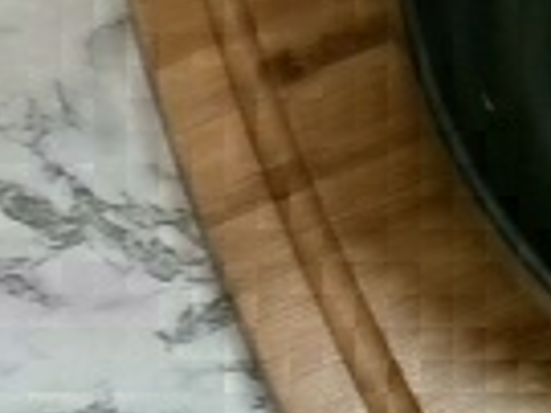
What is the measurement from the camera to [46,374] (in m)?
0.280

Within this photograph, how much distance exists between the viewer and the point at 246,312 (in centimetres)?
27.0

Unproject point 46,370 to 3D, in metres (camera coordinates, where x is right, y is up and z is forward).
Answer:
(-0.051, -0.037, 0.280)

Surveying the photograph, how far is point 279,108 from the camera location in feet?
0.914

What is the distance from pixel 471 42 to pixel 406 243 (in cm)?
4.4

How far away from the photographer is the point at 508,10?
0.899 ft

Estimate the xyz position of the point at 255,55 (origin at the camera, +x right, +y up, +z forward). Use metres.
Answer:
(-0.004, 0.033, 0.280)

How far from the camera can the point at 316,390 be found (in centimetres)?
26.8

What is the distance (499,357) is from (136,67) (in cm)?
10.3

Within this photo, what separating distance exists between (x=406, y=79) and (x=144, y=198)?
6.4cm

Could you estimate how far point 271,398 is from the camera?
284mm

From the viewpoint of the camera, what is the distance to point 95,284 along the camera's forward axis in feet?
0.934

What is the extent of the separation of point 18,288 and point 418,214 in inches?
3.53

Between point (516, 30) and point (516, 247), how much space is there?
8.2 centimetres

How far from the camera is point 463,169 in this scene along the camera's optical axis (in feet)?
0.686

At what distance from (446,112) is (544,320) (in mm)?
72

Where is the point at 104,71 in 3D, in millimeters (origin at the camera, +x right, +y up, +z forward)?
(-40, 32, 294)

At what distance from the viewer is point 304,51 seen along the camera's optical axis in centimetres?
28.0
